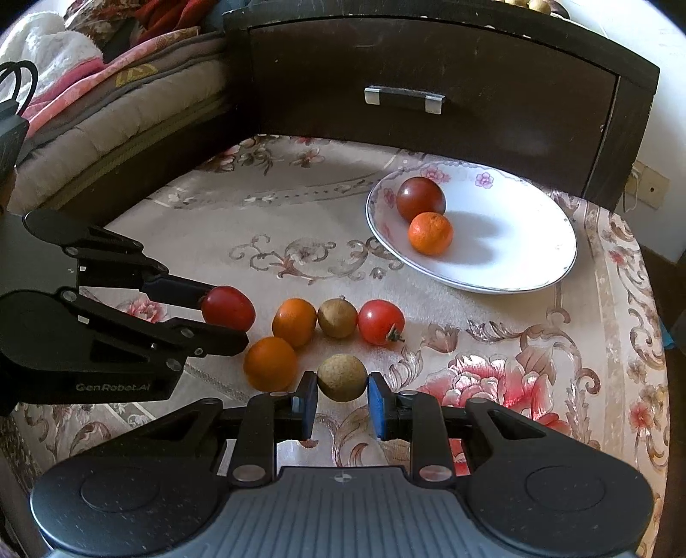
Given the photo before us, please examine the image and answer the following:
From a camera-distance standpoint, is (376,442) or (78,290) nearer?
(78,290)

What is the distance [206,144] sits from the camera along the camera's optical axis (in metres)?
0.409

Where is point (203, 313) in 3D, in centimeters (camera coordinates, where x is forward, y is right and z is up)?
(18.3, -8.8, -0.7)

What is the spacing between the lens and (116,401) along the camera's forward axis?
0.313 feet

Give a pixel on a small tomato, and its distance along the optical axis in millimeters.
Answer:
(380,322), 195 millimeters

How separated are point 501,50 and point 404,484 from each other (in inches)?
14.33

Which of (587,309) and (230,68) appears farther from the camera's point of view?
(230,68)

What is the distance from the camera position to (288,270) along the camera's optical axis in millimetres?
258

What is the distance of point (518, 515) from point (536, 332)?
19.4 centimetres

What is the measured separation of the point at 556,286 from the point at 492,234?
7.5 cm

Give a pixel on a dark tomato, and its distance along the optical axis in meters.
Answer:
(420, 199), 0.247 meters

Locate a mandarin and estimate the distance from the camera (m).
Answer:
(430, 233), 0.230 m

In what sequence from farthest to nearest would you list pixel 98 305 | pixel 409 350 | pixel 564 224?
pixel 564 224
pixel 409 350
pixel 98 305

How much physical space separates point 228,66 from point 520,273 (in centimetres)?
48.3

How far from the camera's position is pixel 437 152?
339mm

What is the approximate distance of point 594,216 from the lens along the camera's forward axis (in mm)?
273

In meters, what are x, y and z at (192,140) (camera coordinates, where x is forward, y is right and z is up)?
(0.391, -0.230, 0.242)

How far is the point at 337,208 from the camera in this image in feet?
1.020

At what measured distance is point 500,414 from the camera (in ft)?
0.255

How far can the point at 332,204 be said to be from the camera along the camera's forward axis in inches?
12.41
